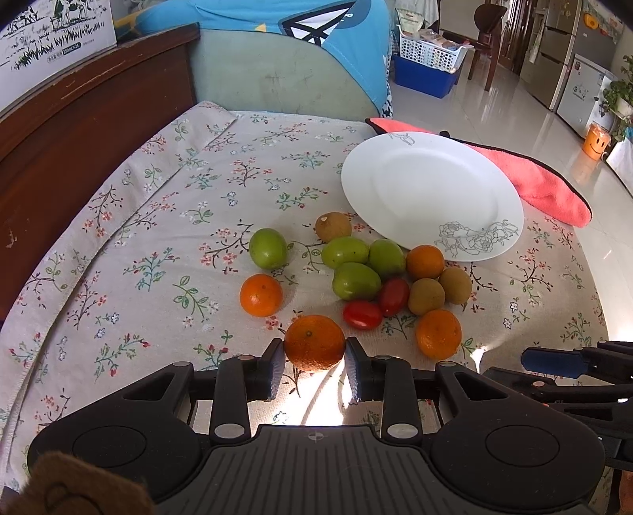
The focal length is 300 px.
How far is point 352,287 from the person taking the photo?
0.204 meters

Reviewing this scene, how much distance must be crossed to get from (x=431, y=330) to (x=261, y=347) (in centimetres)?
11.4

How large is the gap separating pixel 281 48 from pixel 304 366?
0.440 m

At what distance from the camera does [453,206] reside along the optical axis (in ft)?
0.935

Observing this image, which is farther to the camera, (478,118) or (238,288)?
(478,118)

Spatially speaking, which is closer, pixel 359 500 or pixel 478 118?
pixel 359 500

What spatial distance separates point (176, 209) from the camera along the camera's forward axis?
0.285 meters

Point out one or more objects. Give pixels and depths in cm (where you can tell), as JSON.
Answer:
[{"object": "wooden headboard", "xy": [79, 131]}, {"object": "tiled floor", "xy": [514, 115], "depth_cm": 151.7}, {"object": "empty white plate", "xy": [431, 194], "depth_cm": 29.5}, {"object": "pink towel", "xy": [542, 178], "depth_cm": 29.3}, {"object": "floral tablecloth", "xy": [158, 222], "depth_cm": 27.1}, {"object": "orange", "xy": [315, 342], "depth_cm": 14.1}]

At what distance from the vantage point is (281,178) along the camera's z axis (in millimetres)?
316

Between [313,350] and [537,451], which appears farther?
[313,350]

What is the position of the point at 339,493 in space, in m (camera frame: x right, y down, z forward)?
(0.004, 0.041, 0.044)

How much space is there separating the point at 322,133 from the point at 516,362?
1.243 ft

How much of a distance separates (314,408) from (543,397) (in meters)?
0.136

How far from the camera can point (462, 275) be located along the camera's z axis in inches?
8.27

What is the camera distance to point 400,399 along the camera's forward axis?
0.243ft

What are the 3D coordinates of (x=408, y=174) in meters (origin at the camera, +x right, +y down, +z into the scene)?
(0.103, -0.113, 0.312)

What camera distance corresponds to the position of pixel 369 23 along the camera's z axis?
30.0 cm

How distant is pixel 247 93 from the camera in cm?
41.7
